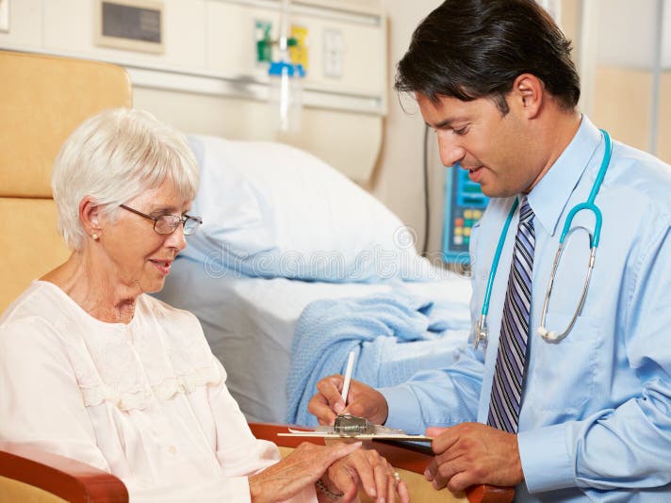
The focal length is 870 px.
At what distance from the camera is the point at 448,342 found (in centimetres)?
210

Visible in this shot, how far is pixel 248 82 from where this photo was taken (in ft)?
10.2

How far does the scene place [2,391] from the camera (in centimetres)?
121

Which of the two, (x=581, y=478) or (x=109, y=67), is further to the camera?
(x=109, y=67)

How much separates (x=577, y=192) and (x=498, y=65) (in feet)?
0.80

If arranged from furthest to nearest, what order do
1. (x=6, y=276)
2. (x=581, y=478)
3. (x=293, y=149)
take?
(x=293, y=149)
(x=6, y=276)
(x=581, y=478)

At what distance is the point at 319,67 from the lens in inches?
129

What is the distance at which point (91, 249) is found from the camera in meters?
1.39

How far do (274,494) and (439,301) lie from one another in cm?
129

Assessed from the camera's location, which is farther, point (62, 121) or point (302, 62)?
point (302, 62)

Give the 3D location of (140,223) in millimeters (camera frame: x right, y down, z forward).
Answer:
(-304, -43, 1363)

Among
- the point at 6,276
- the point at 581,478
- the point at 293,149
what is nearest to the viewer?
the point at 581,478

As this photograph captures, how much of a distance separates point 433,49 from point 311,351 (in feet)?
3.11

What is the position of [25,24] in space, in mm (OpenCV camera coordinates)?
(-911, -670, 2571)

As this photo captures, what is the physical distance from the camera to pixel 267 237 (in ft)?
8.45

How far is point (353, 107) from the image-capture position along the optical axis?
3396 mm

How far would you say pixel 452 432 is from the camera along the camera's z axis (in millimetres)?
1303

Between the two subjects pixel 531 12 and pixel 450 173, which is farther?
pixel 450 173

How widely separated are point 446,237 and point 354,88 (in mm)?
683

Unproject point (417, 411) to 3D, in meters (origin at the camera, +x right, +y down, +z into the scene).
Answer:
(0.15, 0.29, 1.55)

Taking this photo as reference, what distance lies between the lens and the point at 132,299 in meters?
1.42

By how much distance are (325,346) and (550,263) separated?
0.83 metres

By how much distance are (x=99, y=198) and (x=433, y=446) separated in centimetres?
63
